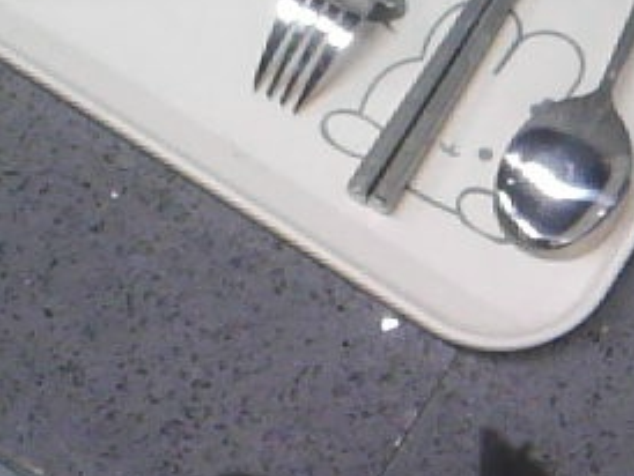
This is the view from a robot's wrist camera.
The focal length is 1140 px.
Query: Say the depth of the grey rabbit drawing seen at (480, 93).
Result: Close to 343 mm.
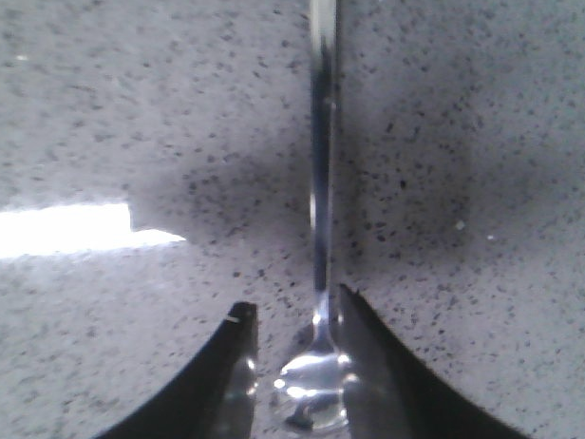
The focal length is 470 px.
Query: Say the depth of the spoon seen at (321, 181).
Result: Close to 162 mm.
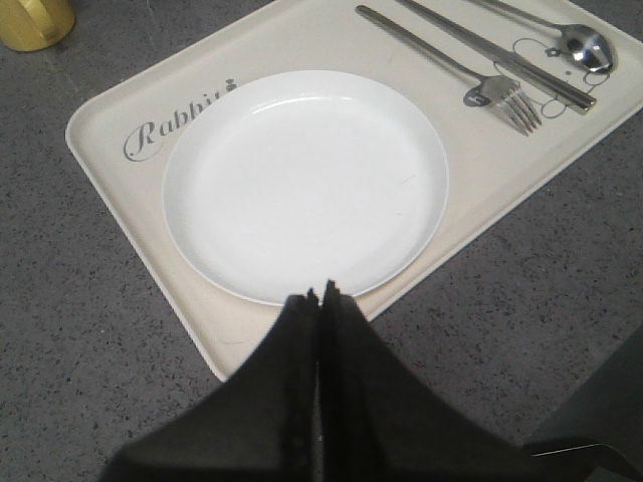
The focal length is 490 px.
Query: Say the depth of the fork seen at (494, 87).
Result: Close to 360 mm.
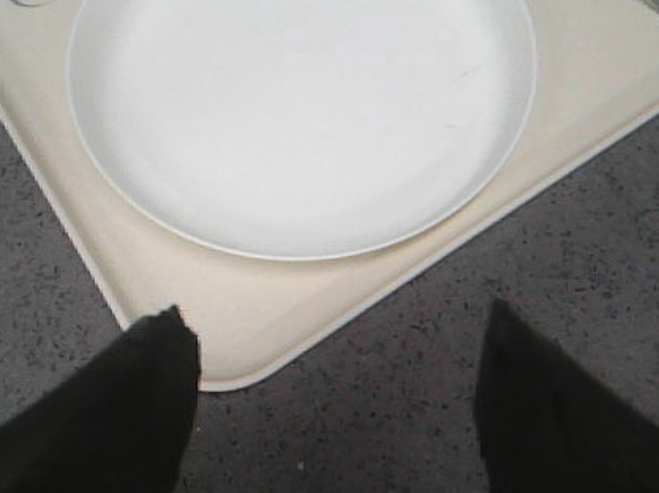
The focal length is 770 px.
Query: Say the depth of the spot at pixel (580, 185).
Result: Close to 295 mm.
